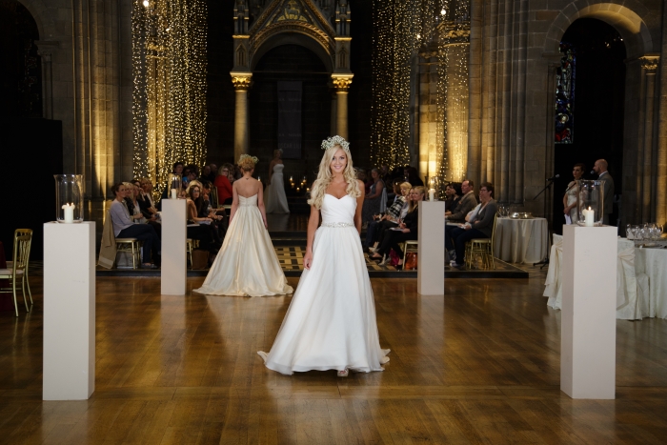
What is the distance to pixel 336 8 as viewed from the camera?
2252cm

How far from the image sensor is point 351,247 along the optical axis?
621 centimetres

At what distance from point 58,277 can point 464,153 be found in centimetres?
1290

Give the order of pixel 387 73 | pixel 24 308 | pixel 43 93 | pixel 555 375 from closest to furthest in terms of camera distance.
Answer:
pixel 555 375 → pixel 24 308 → pixel 43 93 → pixel 387 73

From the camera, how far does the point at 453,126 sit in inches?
696

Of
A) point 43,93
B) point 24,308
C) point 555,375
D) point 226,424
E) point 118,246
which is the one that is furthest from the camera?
point 43,93

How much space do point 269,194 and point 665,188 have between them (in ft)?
34.3

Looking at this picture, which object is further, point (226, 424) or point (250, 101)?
point (250, 101)

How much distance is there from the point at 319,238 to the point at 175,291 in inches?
156

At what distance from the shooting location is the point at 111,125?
14.5 meters

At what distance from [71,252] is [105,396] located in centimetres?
93

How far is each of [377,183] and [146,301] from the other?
7.79 metres

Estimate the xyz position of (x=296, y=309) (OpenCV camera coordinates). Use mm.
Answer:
(-259, 612, 6105)

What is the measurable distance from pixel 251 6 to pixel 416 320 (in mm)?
16087

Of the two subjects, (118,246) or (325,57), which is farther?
(325,57)

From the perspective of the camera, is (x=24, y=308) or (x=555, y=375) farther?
(x=24, y=308)

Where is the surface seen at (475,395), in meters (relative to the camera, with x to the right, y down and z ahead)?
(0.91, 1.11, 5.54)

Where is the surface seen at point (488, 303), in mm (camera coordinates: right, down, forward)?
(1680, 879, 9391)

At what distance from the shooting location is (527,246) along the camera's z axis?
521 inches

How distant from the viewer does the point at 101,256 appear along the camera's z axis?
11484 mm

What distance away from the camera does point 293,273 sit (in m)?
11.7

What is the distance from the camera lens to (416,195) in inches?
463

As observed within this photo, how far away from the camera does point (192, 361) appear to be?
21.1 ft
